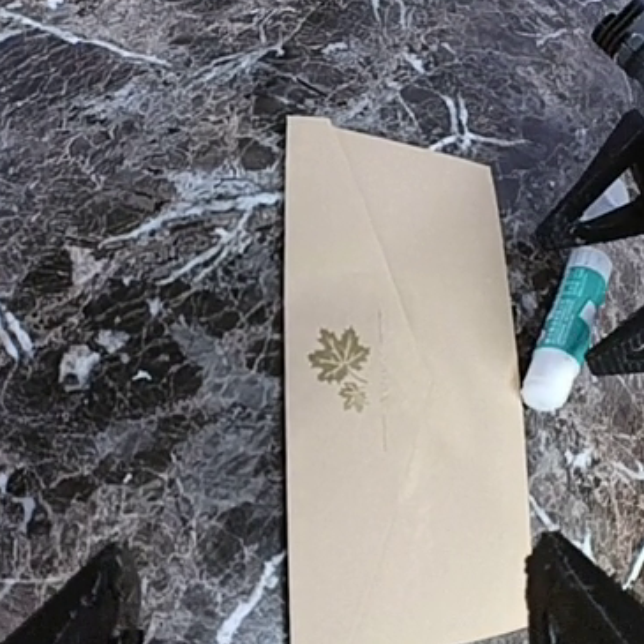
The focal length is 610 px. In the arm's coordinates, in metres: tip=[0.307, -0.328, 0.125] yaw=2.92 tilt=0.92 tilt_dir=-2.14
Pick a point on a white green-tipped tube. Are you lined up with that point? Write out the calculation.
White green-tipped tube: pixel (567, 337)
Going straight down, the gripper lands at: (200, 539)
Offset right in the image ~ 0.155 m
Offset up in the image ~ 0.080 m
Image right, in the arm's axes = (cos(yaw), sin(yaw)) = (cos(2.92), sin(2.92)) = (-0.976, 0.220)
Image up, in the arm's axes = (-sin(yaw), cos(yaw)) = (-0.220, -0.976)
Move = offset right * image right + offset up * image up = 0.155 * (-0.976, 0.220) + 0.080 * (-0.220, -0.976) = (-0.169, -0.044) m
Target = tip + move = (0.307, -0.328) + (-0.169, -0.044) = (0.138, -0.372) m
Distance to move = sqrt((-0.169)**2 + (-0.044)**2) = 0.175 m
Lined up (within 0.02 m)? 0.175 >= 0.02, so no
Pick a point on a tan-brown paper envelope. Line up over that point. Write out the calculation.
Tan-brown paper envelope: pixel (404, 426)
Going straight down, the gripper lands at: (200, 539)
Offset right in the image ~ 0.078 m
Offset up in the image ~ 0.043 m
Image right, in the arm's axes = (cos(yaw), sin(yaw)) = (cos(2.92), sin(2.92)) = (-0.976, 0.220)
Image up, in the arm's axes = (-sin(yaw), cos(yaw)) = (-0.220, -0.976)
Move = offset right * image right + offset up * image up = 0.078 * (-0.976, 0.220) + 0.043 * (-0.220, -0.976) = (-0.086, -0.025) m
Target = tip + move = (0.307, -0.328) + (-0.086, -0.025) = (0.221, -0.353) m
Distance to move = sqrt((-0.086)**2 + (-0.025)**2) = 0.090 m
Lined up before the move (within 0.02 m)? 0.090 >= 0.02, so no
